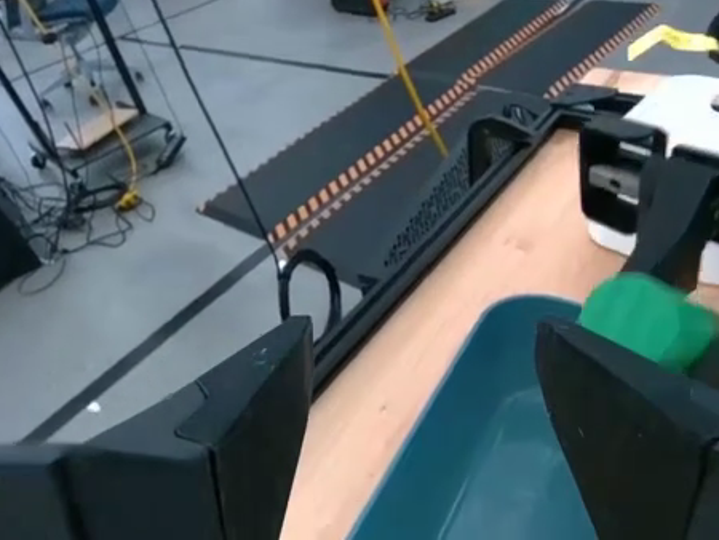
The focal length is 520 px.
<question>Is the teal bin near (478, 484) most distant from the left or right edge of the photo?</question>
<answer>left</answer>
<question>If a grasp were aimed at the exact centre of this view, on which side of the gripper would the teal bin near (478, 484) be, left or right?</question>
<answer>right</answer>
